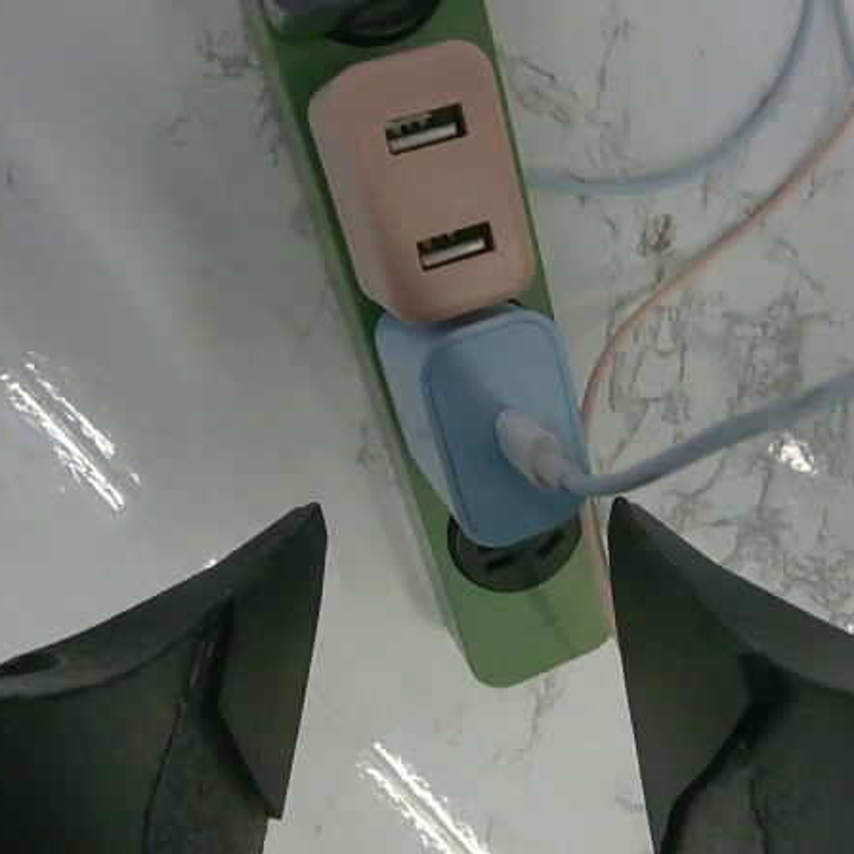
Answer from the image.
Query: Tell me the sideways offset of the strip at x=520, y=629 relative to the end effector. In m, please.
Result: Right by 0.015 metres
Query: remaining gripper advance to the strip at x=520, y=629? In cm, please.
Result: 0.8 centimetres
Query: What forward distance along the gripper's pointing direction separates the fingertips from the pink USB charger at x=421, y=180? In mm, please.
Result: 21 millimetres
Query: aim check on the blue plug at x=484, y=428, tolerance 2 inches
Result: Yes
